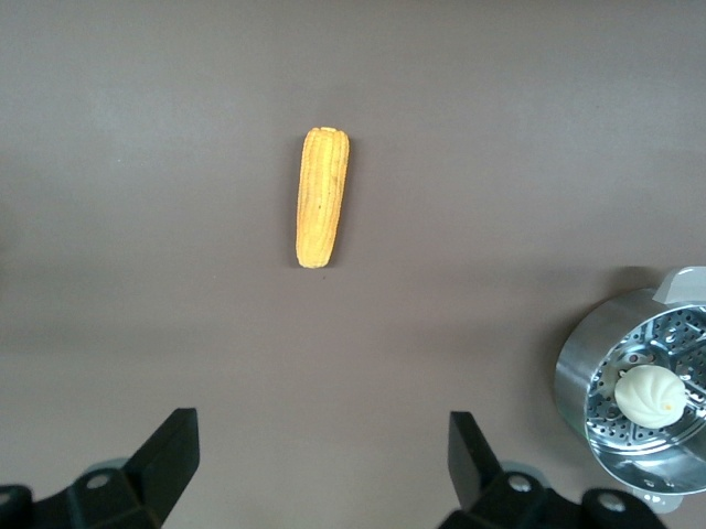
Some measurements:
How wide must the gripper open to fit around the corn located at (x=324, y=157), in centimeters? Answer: 4.7 centimeters
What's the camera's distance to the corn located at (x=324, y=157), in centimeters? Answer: 45.6 centimeters
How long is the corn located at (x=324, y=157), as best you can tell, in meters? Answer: 0.154 meters
